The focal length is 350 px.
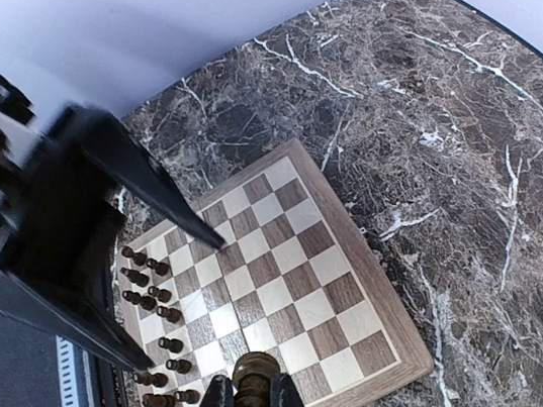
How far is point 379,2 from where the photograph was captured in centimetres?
55.1

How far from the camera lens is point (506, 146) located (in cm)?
33.6

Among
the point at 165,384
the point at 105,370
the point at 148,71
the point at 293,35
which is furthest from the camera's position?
the point at 148,71

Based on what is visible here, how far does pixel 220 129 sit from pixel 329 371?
14.80 inches

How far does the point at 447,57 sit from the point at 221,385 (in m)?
0.513

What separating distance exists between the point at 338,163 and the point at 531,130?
24.9 cm

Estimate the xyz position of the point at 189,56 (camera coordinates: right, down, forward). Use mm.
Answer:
(-164, -304, 653)

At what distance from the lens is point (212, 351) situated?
317 millimetres

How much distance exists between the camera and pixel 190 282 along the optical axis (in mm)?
367

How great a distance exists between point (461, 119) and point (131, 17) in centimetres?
58.1

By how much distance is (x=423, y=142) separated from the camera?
380 mm

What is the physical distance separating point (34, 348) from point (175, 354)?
1.001 feet

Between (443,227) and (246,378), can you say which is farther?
(443,227)

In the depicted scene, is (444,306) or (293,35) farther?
(293,35)

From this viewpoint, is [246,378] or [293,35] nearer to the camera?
[246,378]

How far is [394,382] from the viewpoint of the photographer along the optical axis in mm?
244

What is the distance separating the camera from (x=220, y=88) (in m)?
0.573

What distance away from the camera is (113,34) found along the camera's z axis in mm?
568

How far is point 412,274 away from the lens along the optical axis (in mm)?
314

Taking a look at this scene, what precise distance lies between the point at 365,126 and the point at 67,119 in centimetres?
35.5

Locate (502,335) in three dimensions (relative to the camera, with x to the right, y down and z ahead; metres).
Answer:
(0.212, 0.117, 0.252)

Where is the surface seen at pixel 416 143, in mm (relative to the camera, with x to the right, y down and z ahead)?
(171, -71, 383)

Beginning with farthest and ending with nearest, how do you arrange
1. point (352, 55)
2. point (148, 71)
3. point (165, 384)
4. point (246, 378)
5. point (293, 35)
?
point (148, 71)
point (293, 35)
point (352, 55)
point (165, 384)
point (246, 378)
